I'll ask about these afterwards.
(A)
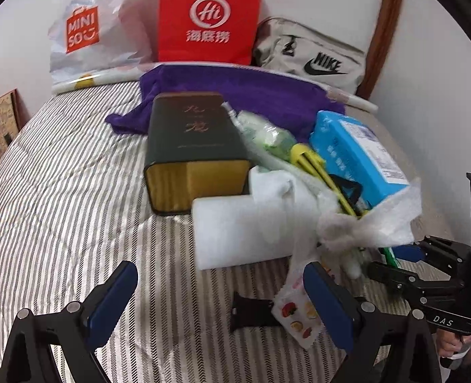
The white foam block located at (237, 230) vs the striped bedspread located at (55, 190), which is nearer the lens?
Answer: the white foam block
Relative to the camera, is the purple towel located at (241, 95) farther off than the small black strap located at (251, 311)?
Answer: yes
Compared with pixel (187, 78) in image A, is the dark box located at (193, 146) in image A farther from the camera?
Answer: no
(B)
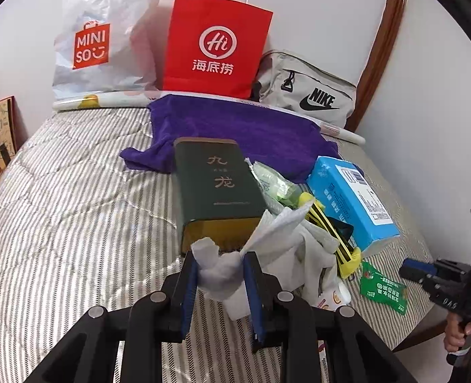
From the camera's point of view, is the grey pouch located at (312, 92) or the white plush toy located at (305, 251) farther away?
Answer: the grey pouch
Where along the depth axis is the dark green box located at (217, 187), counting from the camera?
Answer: 182 millimetres
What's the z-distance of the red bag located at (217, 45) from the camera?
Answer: 391 millimetres
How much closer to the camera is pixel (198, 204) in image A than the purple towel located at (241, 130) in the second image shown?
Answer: 260 millimetres
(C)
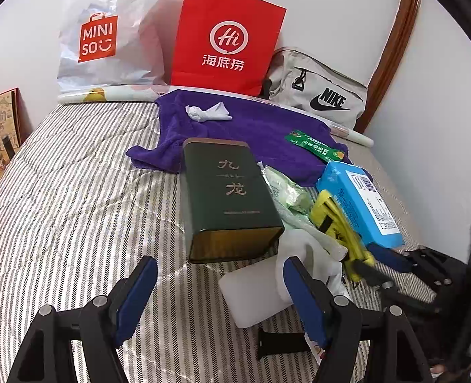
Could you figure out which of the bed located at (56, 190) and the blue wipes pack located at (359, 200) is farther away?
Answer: the blue wipes pack
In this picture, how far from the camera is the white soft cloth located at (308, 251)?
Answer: 172 millimetres
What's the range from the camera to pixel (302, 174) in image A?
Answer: 158 millimetres
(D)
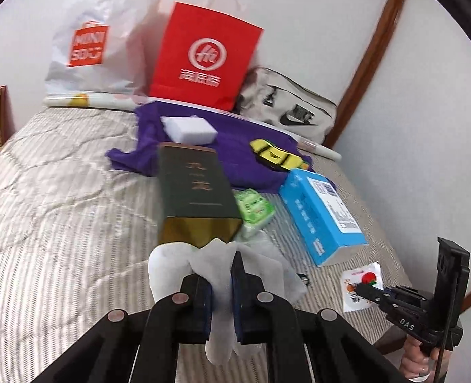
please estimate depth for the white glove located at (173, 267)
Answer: 97 millimetres
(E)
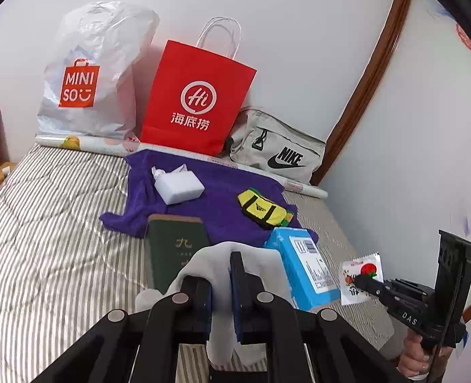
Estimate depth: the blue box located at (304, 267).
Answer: 303 millimetres
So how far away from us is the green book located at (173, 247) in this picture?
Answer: 228 millimetres
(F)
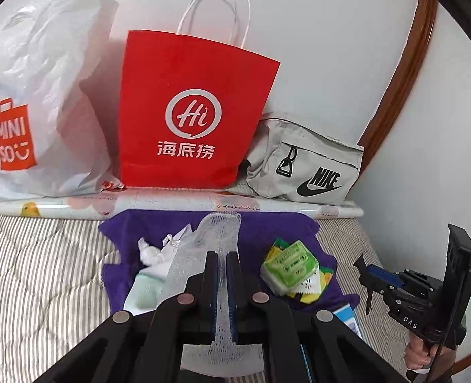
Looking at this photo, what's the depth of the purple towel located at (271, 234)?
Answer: 372 millimetres
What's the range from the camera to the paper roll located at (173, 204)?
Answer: 315 millimetres
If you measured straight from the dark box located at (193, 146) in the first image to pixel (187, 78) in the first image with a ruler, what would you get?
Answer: 286 millimetres
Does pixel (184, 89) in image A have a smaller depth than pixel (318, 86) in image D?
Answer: yes
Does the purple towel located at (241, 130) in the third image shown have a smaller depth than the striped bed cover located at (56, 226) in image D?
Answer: no
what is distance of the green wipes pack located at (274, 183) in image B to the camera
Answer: 219 millimetres
